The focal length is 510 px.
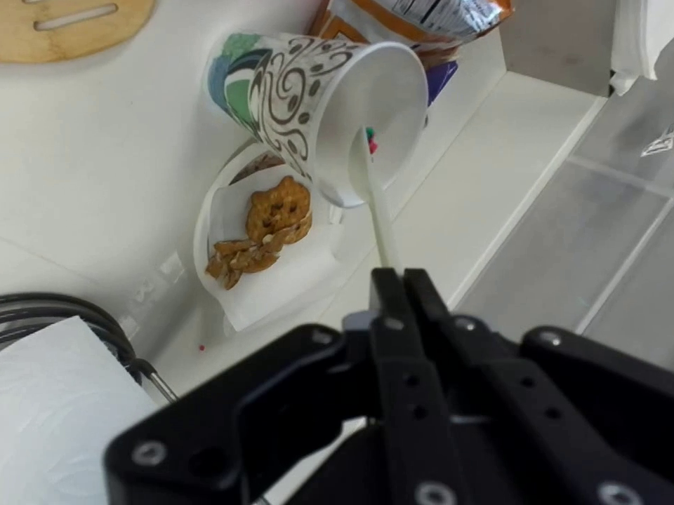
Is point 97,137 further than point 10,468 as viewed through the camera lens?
Yes

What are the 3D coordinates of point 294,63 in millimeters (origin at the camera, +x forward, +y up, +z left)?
(256, 94, 21)

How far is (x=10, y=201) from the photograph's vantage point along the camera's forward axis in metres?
0.26

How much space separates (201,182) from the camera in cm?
34.6

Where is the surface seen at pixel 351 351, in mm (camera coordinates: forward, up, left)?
(127, -25, -3)

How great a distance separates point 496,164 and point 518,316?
157 millimetres

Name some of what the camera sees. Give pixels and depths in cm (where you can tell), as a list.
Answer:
- white plastic spoon (380,218)
- patterned paper cup (291,102): 25.1 cm

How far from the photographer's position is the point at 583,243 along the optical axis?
0.49 meters

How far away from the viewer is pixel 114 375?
258 mm

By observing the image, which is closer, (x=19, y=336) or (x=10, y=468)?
(x=10, y=468)

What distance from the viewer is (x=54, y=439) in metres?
0.23

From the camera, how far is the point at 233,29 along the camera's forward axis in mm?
309

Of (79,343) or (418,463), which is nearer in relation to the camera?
(418,463)

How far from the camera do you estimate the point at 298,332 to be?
0.12 m

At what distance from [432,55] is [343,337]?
32.4cm

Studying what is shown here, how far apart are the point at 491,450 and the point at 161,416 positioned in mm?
59

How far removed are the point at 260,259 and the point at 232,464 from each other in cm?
31.7

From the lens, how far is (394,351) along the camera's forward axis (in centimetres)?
11.7
